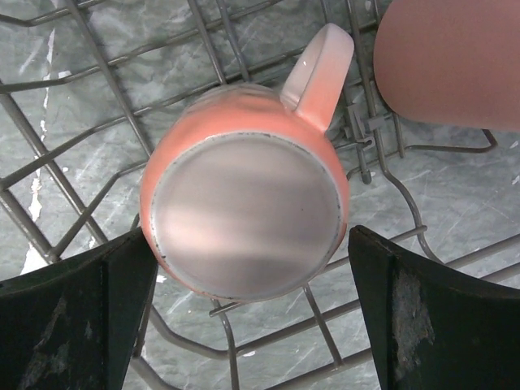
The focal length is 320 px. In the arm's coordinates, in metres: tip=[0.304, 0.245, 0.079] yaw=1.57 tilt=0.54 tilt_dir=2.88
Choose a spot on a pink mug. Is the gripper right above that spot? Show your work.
Pink mug: at (244, 187)
Going straight down, the gripper lands at: (259, 228)
Offset right in the picture ≈ -0.009 m
Offset up in the picture ≈ 0.032 m
Picture right, in the arm's axes = (cos(yaw), sin(yaw)) = (cos(1.57), sin(1.57)) = (0.001, 1.000)
Picture up, in the arm's axes = (-sin(yaw), cos(yaw)) = (-1.000, 0.001)
Move = offset right × picture right + offset up × picture up = -0.009 × (0.001, 1.000) + 0.032 × (-1.000, 0.001) = (-0.032, -0.009) m
Goal = tip + move = (0.304, 0.245) + (-0.032, -0.009) = (0.272, 0.236) m
Length of the move = √((-0.032)² + (-0.009)²) = 0.033 m
Lined up (within 0.02 m)? 0.033 ≥ 0.02, so no
